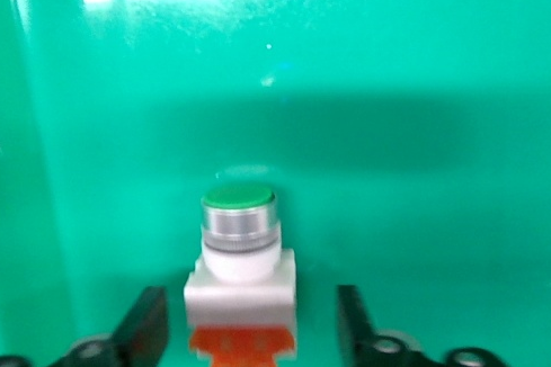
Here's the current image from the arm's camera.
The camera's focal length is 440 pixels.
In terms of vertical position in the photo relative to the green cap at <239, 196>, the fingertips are further down.
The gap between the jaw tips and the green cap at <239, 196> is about 52 mm.
